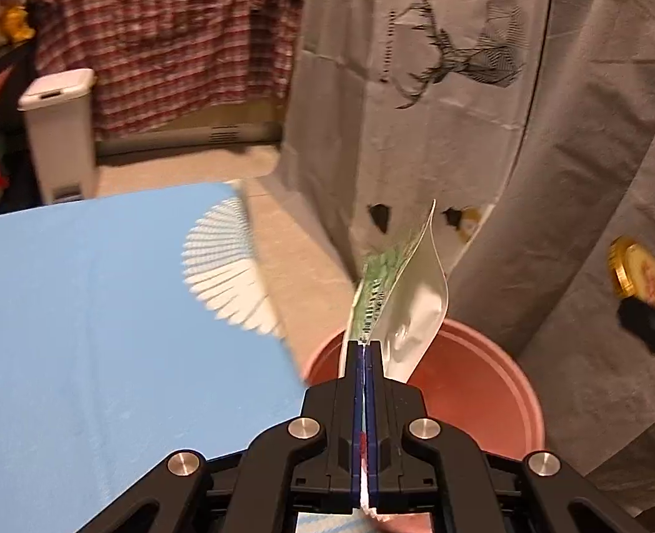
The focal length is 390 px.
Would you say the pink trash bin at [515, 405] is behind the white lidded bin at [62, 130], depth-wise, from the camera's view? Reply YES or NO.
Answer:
NO
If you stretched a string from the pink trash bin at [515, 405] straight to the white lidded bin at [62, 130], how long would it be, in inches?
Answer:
42.7 in
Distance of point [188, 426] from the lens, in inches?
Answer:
10.1 in
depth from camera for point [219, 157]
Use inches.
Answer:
48.0 in
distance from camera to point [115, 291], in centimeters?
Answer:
33.9 cm
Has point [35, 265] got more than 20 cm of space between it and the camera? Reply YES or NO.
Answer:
YES
